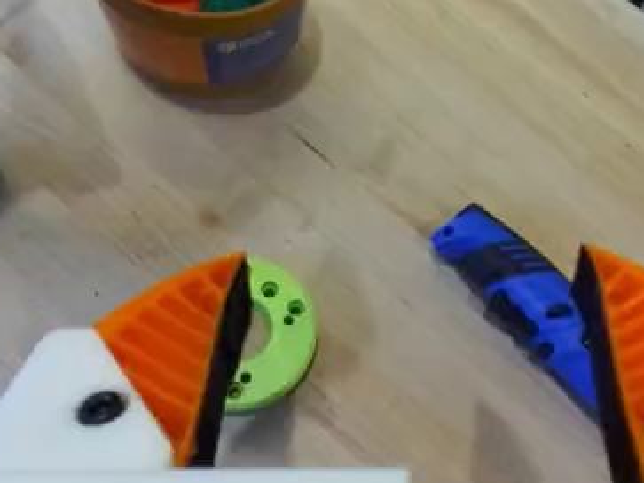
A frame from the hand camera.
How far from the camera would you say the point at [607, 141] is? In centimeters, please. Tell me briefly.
From the viewpoint of this photo, the point at [607, 141] is 48.1 cm away.

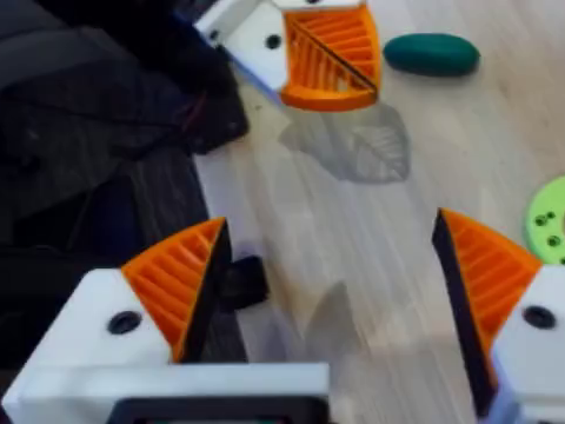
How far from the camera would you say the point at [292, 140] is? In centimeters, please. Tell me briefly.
From the viewpoint of this photo, the point at [292, 140] is 45.6 cm away.

